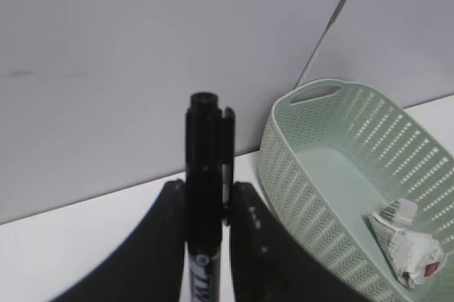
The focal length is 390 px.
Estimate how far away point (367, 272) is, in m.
0.28
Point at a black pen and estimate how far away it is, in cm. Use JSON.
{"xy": [205, 168], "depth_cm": 10.3}
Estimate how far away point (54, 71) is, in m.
0.23
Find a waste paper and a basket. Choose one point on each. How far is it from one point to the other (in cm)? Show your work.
Waste paper: at (406, 248), depth: about 35.1 cm
Basket: at (303, 168), depth: about 31.1 cm
Gap in the image plane: about 12.7 cm
Depth gap = 35.1 - 31.1 = 4.0 cm
Straight-line distance = sqrt(gap in the image plane^2 + depth gap^2) = sqrt(12.7^2 + 4.0^2) = 13.3 cm
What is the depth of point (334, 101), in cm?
41.2
